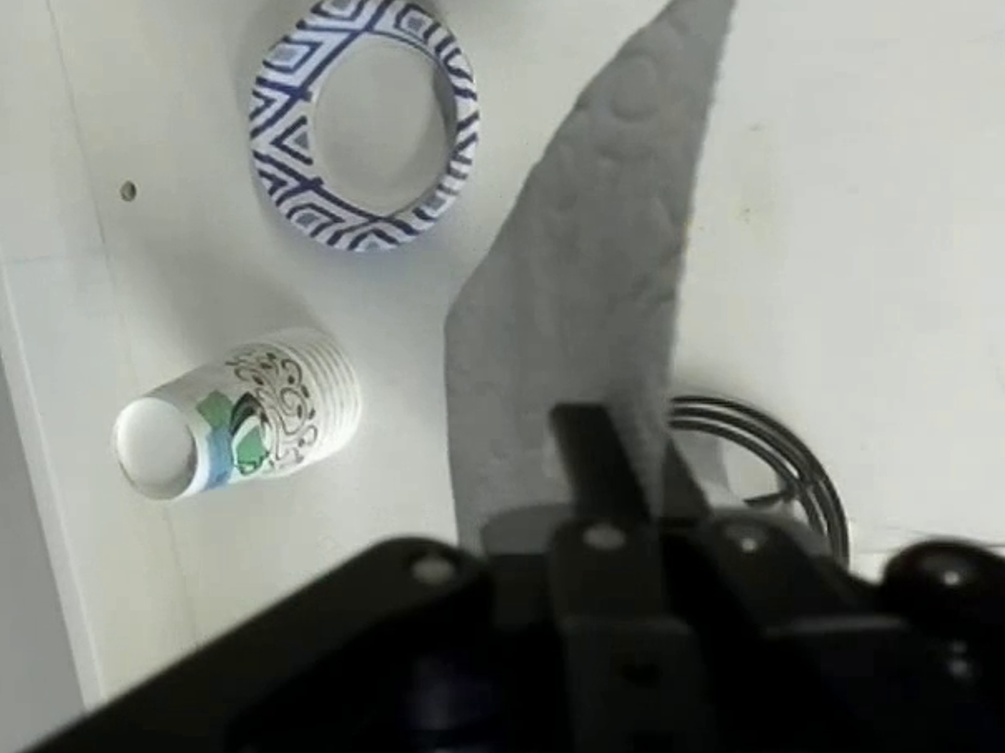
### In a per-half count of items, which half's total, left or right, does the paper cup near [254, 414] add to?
left

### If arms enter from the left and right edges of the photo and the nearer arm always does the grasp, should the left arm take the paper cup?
yes

